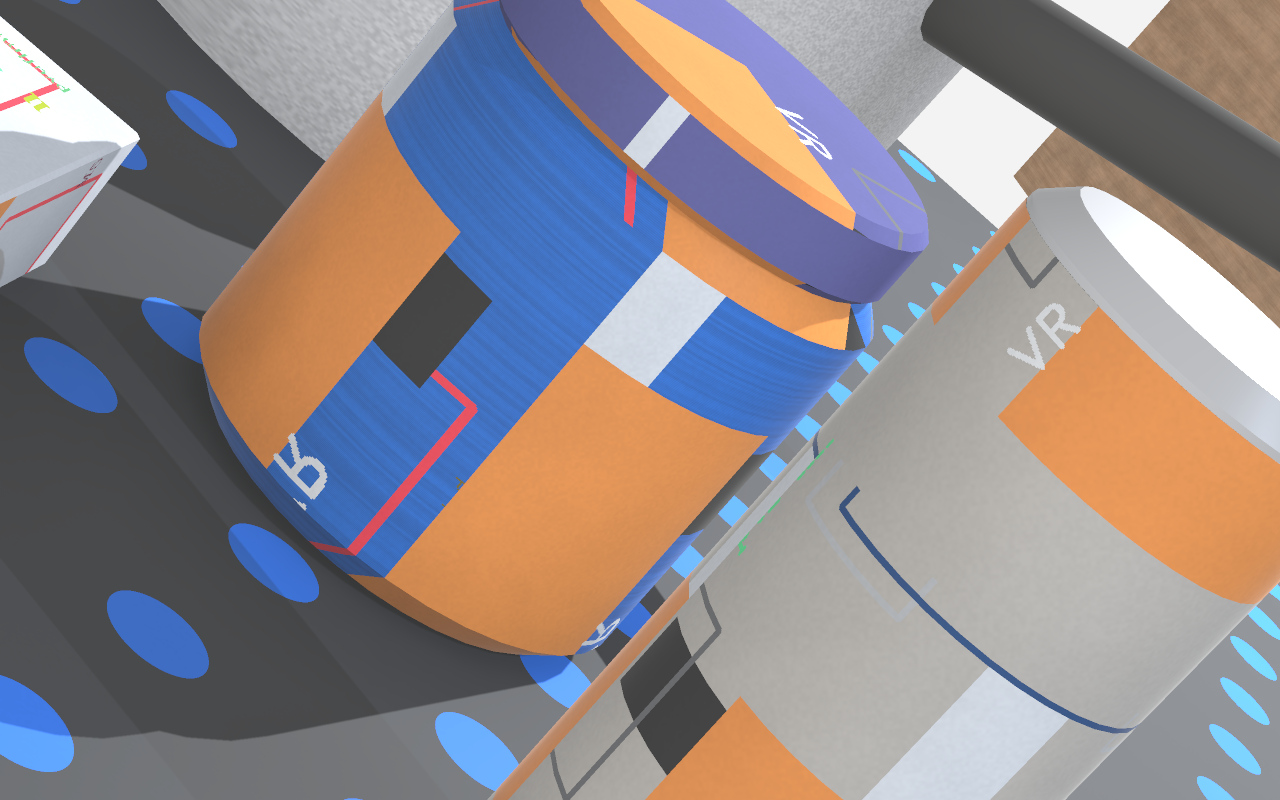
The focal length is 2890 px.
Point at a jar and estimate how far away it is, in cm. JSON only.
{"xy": [555, 308], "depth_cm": 43.5}
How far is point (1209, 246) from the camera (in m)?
5.436
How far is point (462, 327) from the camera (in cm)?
43.9
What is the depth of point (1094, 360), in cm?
32.3
